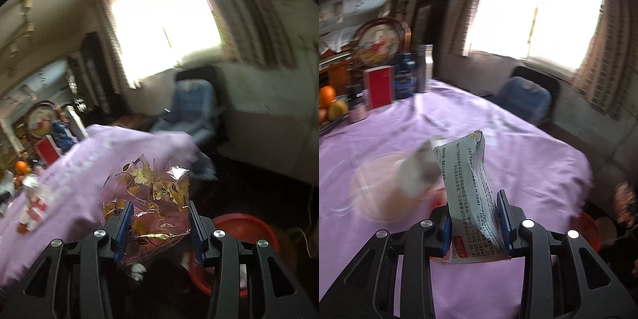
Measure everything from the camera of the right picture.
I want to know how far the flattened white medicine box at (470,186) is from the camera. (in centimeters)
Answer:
9.3 centimeters.
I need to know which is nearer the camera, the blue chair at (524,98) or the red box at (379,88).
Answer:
The red box.
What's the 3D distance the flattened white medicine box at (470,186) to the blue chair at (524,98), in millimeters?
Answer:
1082 millimeters.
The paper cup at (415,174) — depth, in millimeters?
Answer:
189 millimeters.
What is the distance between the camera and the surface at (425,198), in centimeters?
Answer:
22.5 centimeters.
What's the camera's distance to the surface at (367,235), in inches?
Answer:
6.0 inches.
